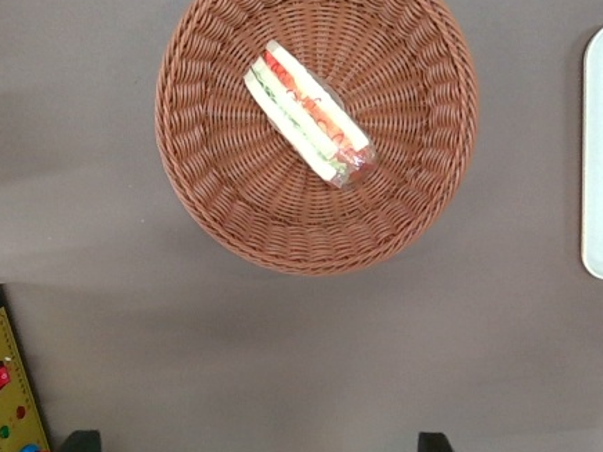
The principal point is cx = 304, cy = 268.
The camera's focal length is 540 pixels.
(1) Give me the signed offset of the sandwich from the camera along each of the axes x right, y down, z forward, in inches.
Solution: (0.1, -5.0, 17.3)
